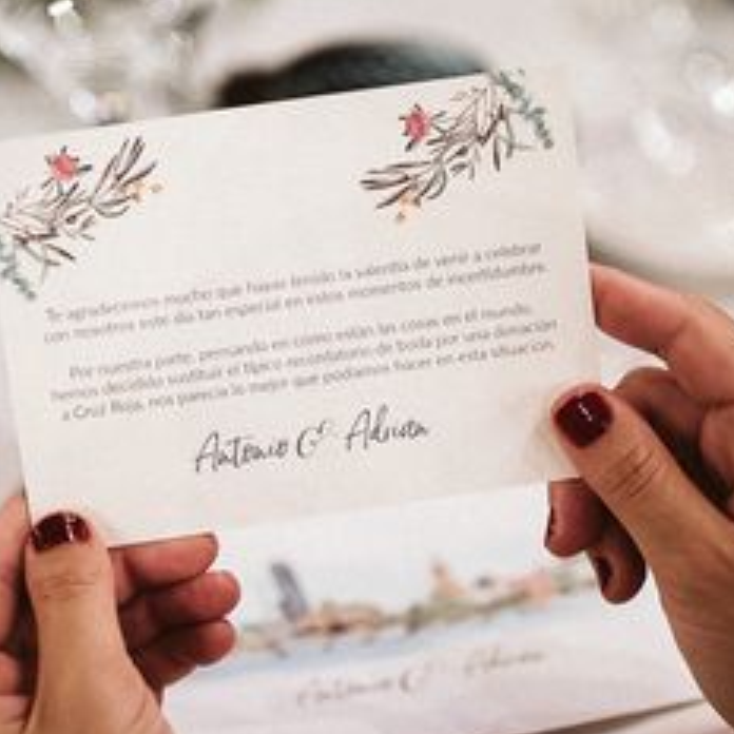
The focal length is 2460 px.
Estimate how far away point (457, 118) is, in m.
0.715
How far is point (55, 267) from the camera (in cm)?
70.2
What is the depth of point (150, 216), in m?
0.707
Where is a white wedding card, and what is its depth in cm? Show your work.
Pixel: (292, 305)
Edge pixels: (7, 349), (583, 254)
Apparent size = √((583 − 7)² + (349 − 254)²) = 584 px
Actual size ≈ 17.0 cm
Distance = focal length × actual size / apparent size = 2460 × 17.0 / 584 = 71.6 cm
